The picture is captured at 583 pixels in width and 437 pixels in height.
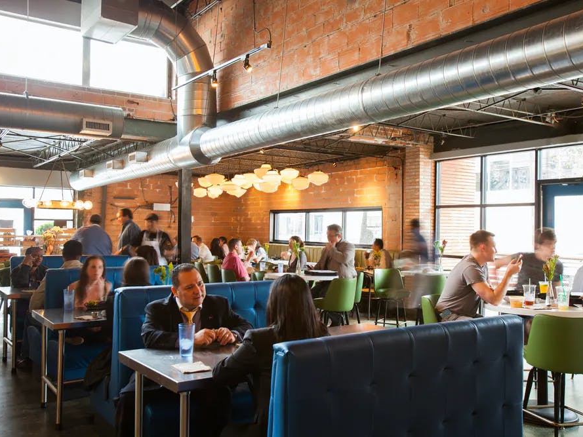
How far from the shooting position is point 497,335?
94.9 inches

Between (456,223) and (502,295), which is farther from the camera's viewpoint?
(456,223)

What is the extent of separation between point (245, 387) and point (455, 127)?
8102 mm

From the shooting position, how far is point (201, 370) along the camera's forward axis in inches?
94.8

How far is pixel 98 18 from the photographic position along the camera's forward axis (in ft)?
18.9

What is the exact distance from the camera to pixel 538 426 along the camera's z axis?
4098mm

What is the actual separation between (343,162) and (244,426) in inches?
429

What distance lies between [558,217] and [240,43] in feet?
19.4

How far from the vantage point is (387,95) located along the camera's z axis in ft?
14.5

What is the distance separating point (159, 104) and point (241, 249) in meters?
2.98

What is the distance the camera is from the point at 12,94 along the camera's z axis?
7389mm

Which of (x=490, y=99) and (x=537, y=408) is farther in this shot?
(x=490, y=99)

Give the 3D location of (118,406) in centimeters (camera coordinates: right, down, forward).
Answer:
(-96, 104, 295)

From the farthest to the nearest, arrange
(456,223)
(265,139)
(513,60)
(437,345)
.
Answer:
1. (456,223)
2. (265,139)
3. (513,60)
4. (437,345)

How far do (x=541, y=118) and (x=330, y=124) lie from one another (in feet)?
17.2

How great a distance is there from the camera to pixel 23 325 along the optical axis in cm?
563

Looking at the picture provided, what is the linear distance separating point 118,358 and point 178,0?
200 inches

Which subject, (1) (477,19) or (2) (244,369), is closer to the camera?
(2) (244,369)

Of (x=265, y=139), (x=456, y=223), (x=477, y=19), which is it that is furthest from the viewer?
(x=456, y=223)

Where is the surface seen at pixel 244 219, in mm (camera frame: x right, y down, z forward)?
(-1489, 41, 16853)

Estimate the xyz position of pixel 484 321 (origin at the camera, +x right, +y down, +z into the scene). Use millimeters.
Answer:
(861, 460, 2409)

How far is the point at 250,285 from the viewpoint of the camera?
13.2 feet

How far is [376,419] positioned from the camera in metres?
2.00
